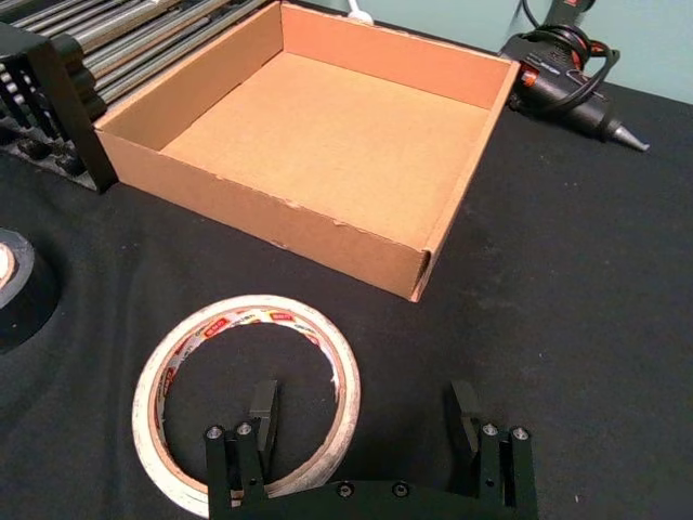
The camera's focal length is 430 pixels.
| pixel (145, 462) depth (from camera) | 0.160 metres |
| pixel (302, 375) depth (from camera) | 0.190 metres |
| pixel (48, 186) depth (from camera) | 0.259 metres |
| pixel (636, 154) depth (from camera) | 0.301 metres |
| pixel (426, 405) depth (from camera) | 0.184 metres |
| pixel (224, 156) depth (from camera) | 0.281 metres |
